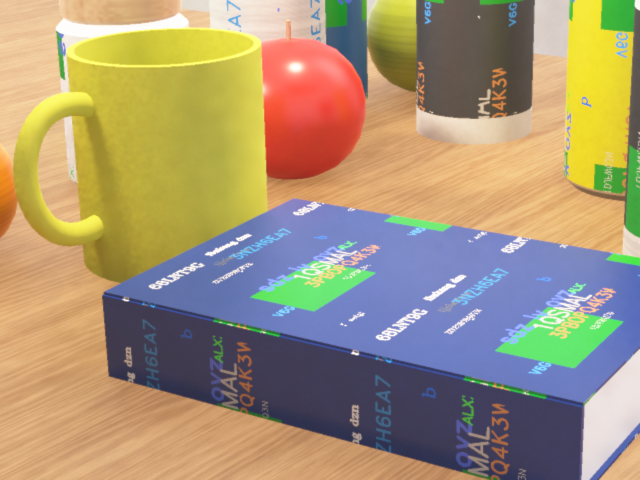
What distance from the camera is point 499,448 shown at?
424 millimetres

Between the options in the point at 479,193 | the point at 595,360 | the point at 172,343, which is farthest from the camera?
the point at 479,193

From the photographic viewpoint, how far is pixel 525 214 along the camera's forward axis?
0.671m

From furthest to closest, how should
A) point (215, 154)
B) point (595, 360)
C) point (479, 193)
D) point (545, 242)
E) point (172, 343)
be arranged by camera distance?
1. point (479, 193)
2. point (215, 154)
3. point (545, 242)
4. point (172, 343)
5. point (595, 360)

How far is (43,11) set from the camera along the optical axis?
123.7cm

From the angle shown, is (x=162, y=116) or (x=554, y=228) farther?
(x=554, y=228)

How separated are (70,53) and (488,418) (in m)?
0.265

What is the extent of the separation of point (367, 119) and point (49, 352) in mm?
365

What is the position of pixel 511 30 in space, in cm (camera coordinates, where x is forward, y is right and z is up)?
(77.4, 10.6, 11.6)

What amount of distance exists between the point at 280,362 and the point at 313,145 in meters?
0.255

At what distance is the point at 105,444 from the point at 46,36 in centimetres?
72.3

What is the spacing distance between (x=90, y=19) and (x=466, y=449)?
1.125 feet

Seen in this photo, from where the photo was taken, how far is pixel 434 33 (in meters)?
0.781

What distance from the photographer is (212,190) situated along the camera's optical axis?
1.914ft

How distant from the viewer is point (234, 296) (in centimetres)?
49.0

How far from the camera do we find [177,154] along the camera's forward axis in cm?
57.3

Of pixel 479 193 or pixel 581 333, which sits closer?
pixel 581 333

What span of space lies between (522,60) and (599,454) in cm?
39.3

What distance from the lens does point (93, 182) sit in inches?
23.22

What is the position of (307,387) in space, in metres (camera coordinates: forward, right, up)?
(0.458, -0.004, -0.049)

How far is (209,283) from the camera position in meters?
0.503

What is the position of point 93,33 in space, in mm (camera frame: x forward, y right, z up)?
(682, -111, 101)

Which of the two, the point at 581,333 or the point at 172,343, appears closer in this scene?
the point at 581,333
